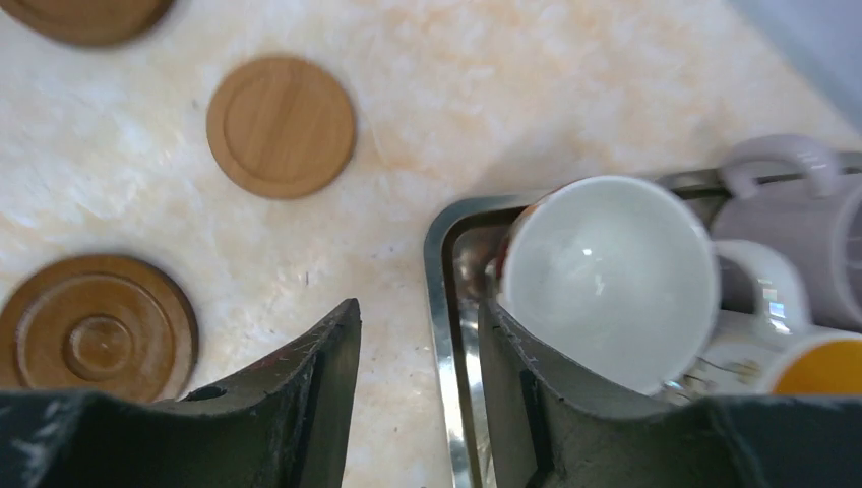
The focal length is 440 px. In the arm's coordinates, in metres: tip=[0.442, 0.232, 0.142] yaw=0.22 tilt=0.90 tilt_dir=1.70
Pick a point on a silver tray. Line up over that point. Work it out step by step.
Silver tray: pixel (468, 229)
Spot straight below the gripper: (398, 283)
Gap right in the image ≈ 0.046 m
Gap up in the image ≈ 0.036 m
Image right, in the arm's axes = (cos(yaw), sin(yaw)) = (cos(0.22), sin(0.22)) = (0.976, 0.218)
Image up, in the arm's axes = (-sin(yaw), cos(yaw)) = (-0.218, 0.976)
Move = gap right × image right + gap up × image up = 0.046 × (0.976, 0.218) + 0.036 × (-0.218, 0.976) = (0.037, 0.045) m
Target = tip + move = (0.442, 0.232) + (0.037, 0.045) = (0.479, 0.277) m
Length of the move = √(0.037² + 0.045²) = 0.058 m
Lined up before the move (within 0.02 m)? 0.058 ≥ 0.02, so no
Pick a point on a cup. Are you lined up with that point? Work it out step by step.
Cup: pixel (797, 216)
Spot straight below the gripper: (398, 283)
Gap right in the image ≈ 0.221 m
Gap up in the image ≈ 0.042 m
Image right, in the arm's axes = (cos(yaw), sin(yaw)) = (cos(0.22), sin(0.22)) = (0.976, 0.218)
Image up, in the arm's axes = (-sin(yaw), cos(yaw)) = (-0.218, 0.976)
Move = gap right × image right + gap up × image up = 0.221 × (0.976, 0.218) + 0.042 × (-0.218, 0.976) = (0.207, 0.089) m
Target = tip + move = (0.442, 0.232) + (0.207, 0.089) = (0.649, 0.321) m
Length of the move = √(0.207² + 0.089²) = 0.225 m
Lined up (within 0.02 m)? 0.225 ≥ 0.02, so no
